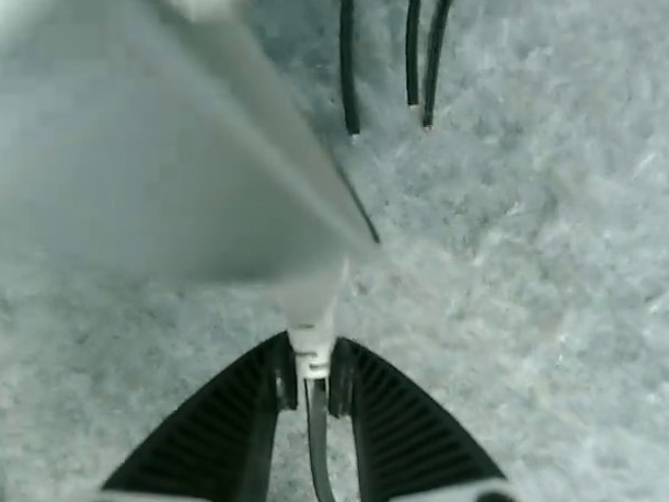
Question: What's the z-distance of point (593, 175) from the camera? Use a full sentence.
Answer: The range from the camera to point (593, 175) is 18.1 cm.

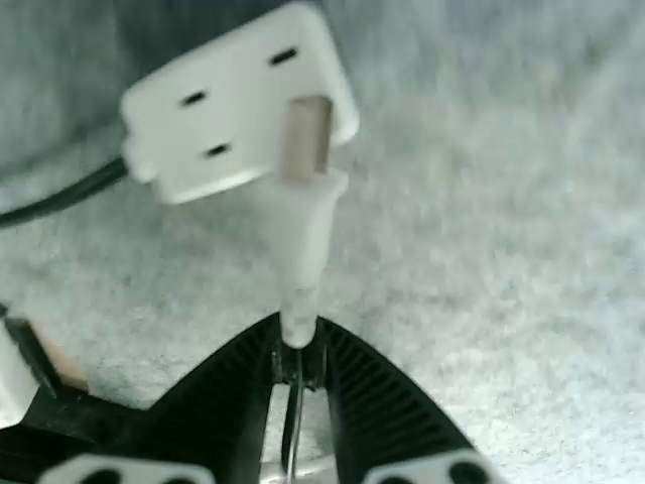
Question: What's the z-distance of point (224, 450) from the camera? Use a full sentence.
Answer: The range from the camera to point (224, 450) is 8.2 cm.

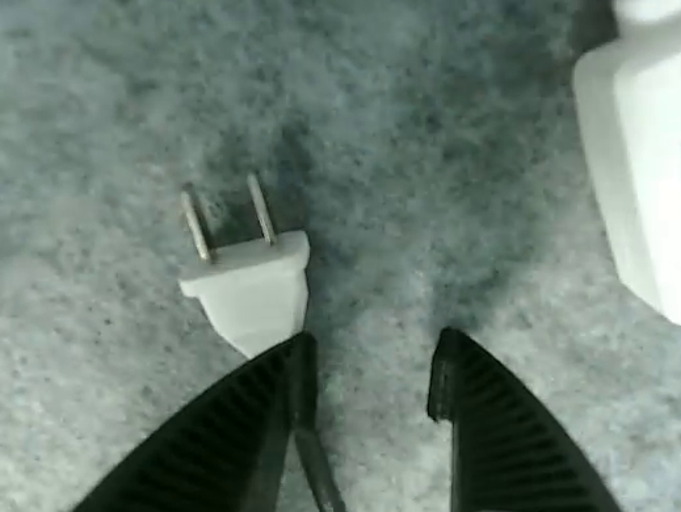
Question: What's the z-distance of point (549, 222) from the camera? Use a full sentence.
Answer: The range from the camera to point (549, 222) is 11.5 cm.

